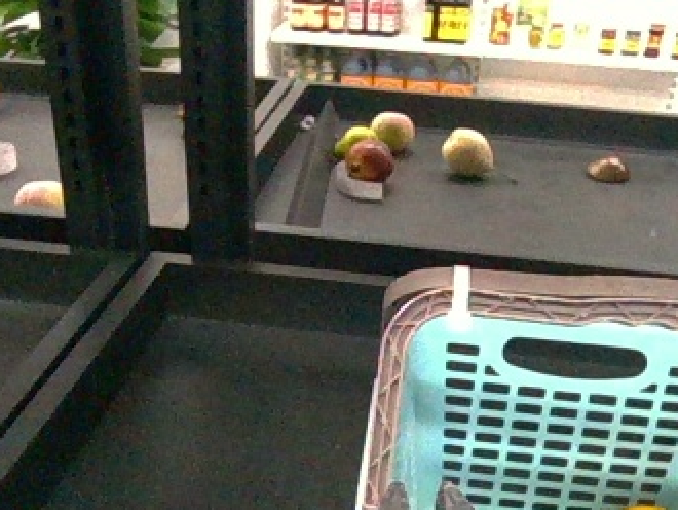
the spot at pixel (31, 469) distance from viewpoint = 65.6 cm
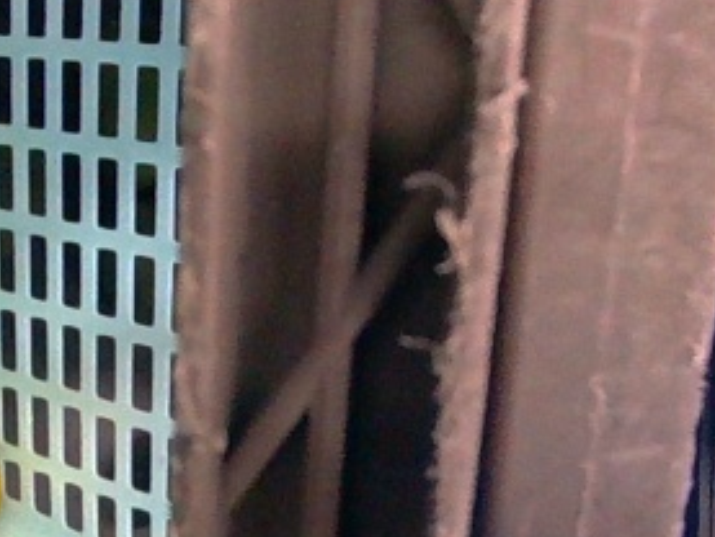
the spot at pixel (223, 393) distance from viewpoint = 7.0 cm
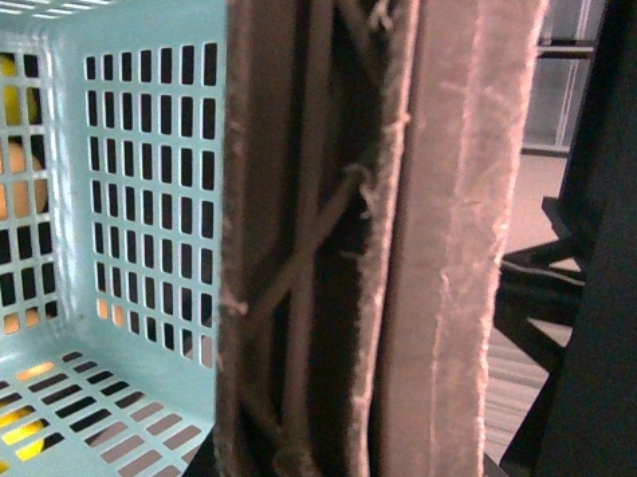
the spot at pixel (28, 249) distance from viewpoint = 33.5 cm
